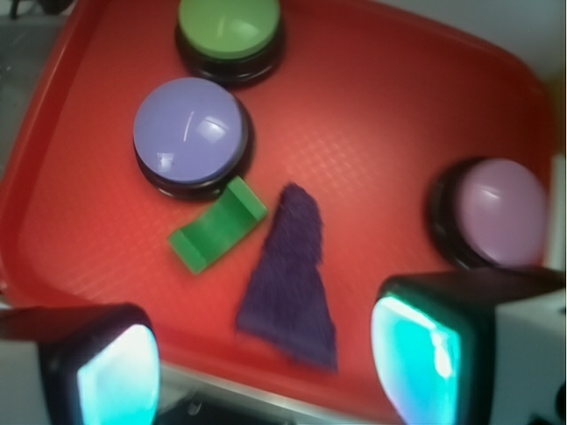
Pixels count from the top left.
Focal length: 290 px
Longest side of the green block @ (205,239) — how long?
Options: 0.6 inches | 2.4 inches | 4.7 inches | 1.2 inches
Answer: 2.4 inches
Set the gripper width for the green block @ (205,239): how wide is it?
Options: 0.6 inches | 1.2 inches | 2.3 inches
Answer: 1.2 inches
